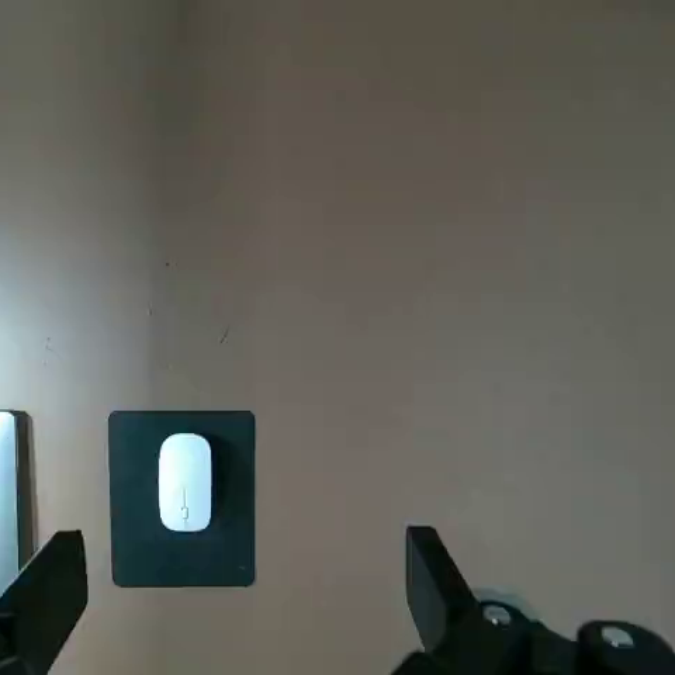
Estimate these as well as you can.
Input: Which way, and how far, should the hand shift sideways to be centered on the white mouse near [186, 456]? No need to be exact.
Output: Around 9 centimeters left.
Input: Measured only along the gripper's pointing direction, how far away from the fingertips is the white mouse near [186, 456]? No need to be exact.
Output: 41 centimeters in the pointing direction.
